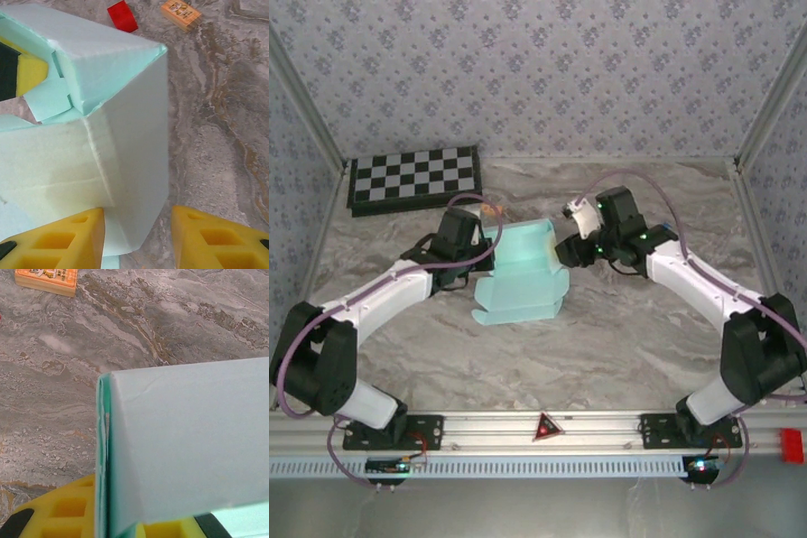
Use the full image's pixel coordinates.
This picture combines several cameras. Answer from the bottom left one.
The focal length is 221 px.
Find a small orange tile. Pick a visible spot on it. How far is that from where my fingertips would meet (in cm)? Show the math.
Where the fingertips would meet: at (110, 486), depth ≈ 9.3 cm
Small orange tile: at (46, 278), depth ≈ 22.0 cm
Ahead = object depth - fingertip depth = 22.0 - 9.3 = 12.7 cm
Right of the fingertips ≈ -6.3 cm
Down from the fingertips ≈ -16.1 cm
Straight-line distance = √(ahead² + right² + down²) = √(12.7² + (-6.3)² + (-16.1)²) = 21.5 cm
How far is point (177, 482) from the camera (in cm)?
6.7
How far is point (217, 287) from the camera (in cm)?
30.7
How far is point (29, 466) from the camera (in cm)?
18.9
